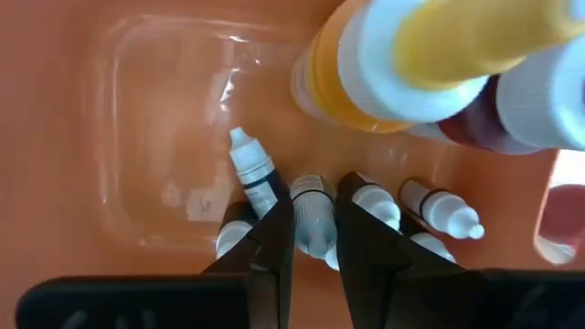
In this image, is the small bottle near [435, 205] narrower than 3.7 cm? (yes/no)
yes

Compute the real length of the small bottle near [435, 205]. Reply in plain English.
About 4.3 cm.

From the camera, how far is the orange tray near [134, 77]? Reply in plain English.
I'd estimate 13.8 cm.

